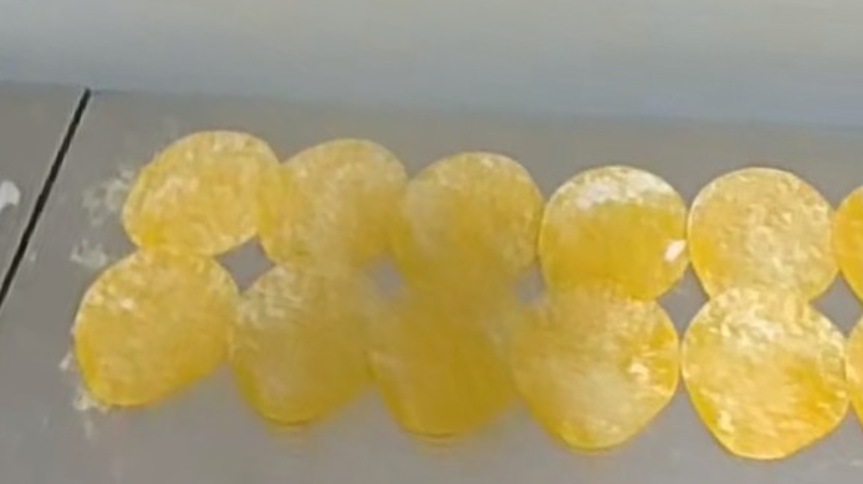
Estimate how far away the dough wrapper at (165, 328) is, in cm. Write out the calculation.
Endpoints: (72, 328), (232, 328)
Physical size ≈ 8.2 cm
Size in pixels = 232 - 72 = 160 px
Focal length ≈ 1150 px
Distance from the camera = focal length * physical size / size in pixels = 1150 * 8.2 / 160 = 58.9 cm
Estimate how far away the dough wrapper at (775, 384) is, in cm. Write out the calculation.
Endpoints: (765, 289), (765, 460)
Physical size ≈ 8.3 cm
Size in pixels = 460 - 289 = 171 px
Distance from the camera = focal length * physical size / size in pixels = 1150 * 8.3 / 171 = 55.8 cm
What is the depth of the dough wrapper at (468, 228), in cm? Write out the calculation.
Endpoints: (396, 221), (540, 221)
Physical size ≈ 7.7 cm
Size in pixels = 540 - 396 = 144 px
Distance from the camera = focal length * physical size / size in pixels = 1150 * 7.7 / 144 = 61.5 cm
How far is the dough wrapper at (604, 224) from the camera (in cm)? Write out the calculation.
Endpoints: (539, 232), (686, 232)
Physical size ≈ 7.8 cm
Size in pixels = 686 - 539 = 147 px
Distance from the camera = focal length * physical size / size in pixels = 1150 * 7.8 / 147 = 61.0 cm
